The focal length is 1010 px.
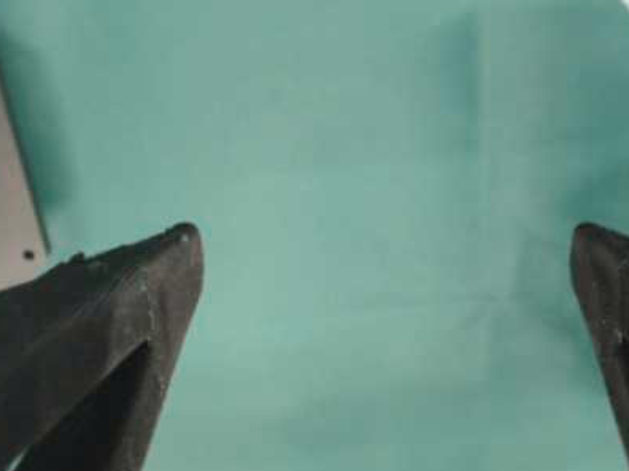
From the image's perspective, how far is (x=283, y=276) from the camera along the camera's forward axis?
0.449 metres

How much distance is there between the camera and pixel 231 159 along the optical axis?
1.376 ft

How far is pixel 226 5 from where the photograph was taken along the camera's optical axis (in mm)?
386

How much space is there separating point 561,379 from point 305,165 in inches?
6.57

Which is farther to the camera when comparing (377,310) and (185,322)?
(377,310)

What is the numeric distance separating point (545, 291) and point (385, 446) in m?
0.114

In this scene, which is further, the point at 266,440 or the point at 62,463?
the point at 266,440

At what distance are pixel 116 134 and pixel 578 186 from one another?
0.637 feet

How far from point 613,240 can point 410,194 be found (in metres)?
0.283

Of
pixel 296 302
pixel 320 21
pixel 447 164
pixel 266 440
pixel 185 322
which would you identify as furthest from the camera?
pixel 266 440

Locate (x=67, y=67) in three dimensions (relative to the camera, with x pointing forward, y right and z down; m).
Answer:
(0.399, -0.096, -0.066)

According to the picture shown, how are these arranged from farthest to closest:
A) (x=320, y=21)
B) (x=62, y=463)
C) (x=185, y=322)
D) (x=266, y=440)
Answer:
(x=266, y=440) > (x=320, y=21) > (x=185, y=322) > (x=62, y=463)

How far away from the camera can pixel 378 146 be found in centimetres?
41.6

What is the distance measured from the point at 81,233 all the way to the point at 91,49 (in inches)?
3.29

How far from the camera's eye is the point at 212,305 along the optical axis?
0.456 metres

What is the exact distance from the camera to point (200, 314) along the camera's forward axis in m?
0.459

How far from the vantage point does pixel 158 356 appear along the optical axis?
15.0 centimetres

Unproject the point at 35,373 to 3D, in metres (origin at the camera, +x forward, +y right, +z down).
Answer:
(0.109, -0.029, 0.014)

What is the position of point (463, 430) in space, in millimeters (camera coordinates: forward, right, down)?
(495, 73, 96)

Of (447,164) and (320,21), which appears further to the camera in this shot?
(447,164)

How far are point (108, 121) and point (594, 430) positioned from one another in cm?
27.6

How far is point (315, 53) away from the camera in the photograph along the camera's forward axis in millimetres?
396

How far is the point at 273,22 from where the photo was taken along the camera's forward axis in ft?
1.277
